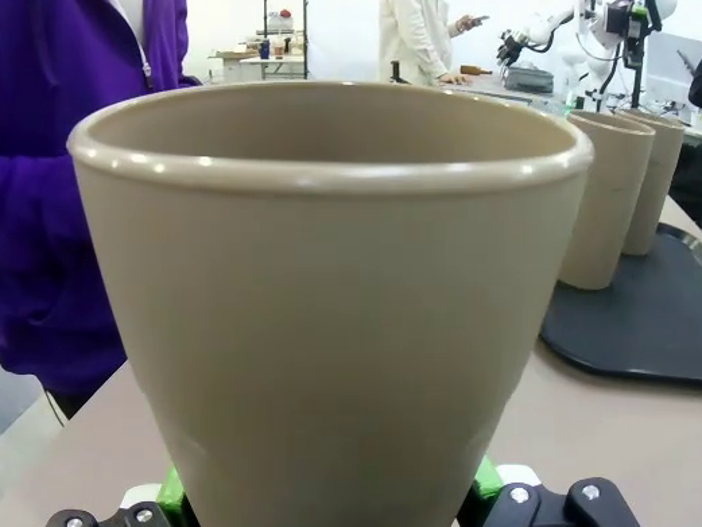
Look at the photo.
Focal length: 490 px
Tell me how far into the scene point [689, 260] sits, measured from the camera. (in centimetres) Answer in JSON.
Answer:
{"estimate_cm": 49.8}
Need depth of point [62, 204] from the camera. (in centimetres) Answer in JSON.
Answer:
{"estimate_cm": 39.7}
Which sits closer to the camera, point [588, 403] or point [445, 379], in this frame? Answer in JSON.
Answer:
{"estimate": "point [445, 379]"}
Point [221, 398] — depth? (in centimetres) Answer in JSON.
Answer:
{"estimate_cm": 6.0}
Under 20 cm from the camera, point [567, 511]? Answer in JSON.
Answer:
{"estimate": true}
What's the camera's distance to point [283, 150]? (in centimetres) Answer in JSON.
Answer:
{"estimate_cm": 10.8}
